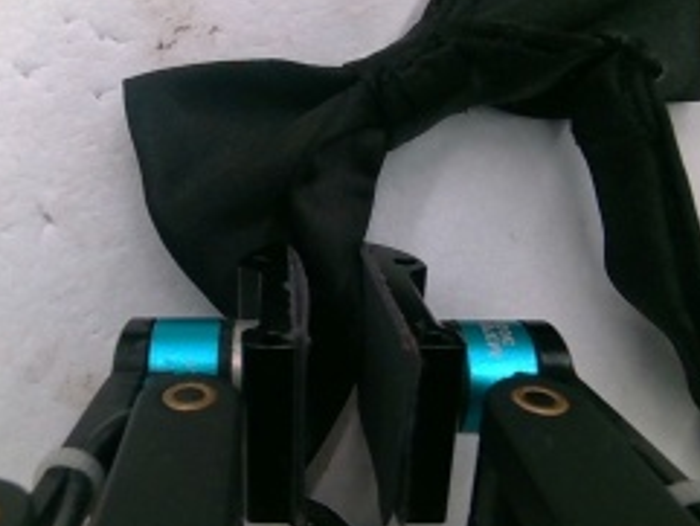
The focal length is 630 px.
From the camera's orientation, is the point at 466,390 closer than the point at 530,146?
Yes

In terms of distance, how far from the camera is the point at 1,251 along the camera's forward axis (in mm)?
110

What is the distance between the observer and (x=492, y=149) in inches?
4.76

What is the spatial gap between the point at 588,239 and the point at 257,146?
0.211 ft

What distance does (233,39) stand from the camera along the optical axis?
11.8 centimetres

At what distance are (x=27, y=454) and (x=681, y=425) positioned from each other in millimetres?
114

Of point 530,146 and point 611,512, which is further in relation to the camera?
point 530,146

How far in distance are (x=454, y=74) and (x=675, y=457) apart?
7.4 centimetres

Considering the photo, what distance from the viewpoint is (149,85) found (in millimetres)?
93

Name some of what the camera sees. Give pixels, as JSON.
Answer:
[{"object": "black fabric bow tie", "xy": [402, 79]}]

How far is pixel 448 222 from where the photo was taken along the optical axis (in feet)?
0.389

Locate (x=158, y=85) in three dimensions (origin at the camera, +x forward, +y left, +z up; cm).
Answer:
(9.3, 2.9, 2.7)

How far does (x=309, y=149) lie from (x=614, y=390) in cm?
7.1

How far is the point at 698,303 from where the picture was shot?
0.320 ft

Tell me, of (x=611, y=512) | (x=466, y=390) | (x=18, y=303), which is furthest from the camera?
(x=18, y=303)

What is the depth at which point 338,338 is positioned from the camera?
0.095m

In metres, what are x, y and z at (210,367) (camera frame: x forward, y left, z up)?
(0.076, 0.017, -0.013)

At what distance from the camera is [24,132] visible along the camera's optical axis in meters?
0.112
